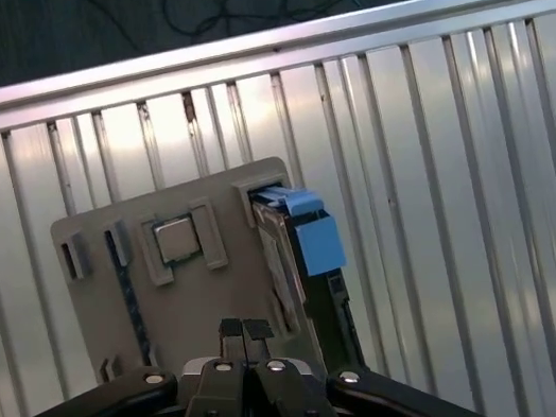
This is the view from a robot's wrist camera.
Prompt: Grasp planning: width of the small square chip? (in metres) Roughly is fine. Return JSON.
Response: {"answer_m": 0.03}

